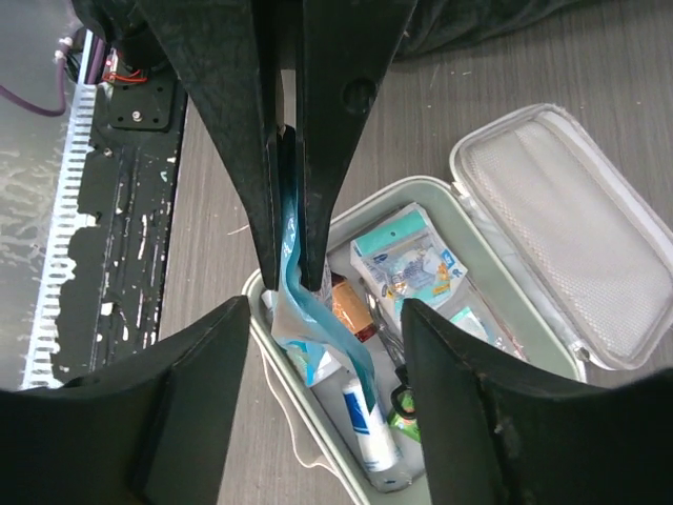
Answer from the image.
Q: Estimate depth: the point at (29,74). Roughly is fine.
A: 49 cm
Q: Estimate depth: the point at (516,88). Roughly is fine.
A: 50 cm
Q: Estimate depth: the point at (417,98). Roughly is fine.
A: 49 cm
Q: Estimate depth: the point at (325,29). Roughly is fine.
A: 8 cm
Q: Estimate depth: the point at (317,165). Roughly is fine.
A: 11 cm
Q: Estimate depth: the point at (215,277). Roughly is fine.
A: 44 cm
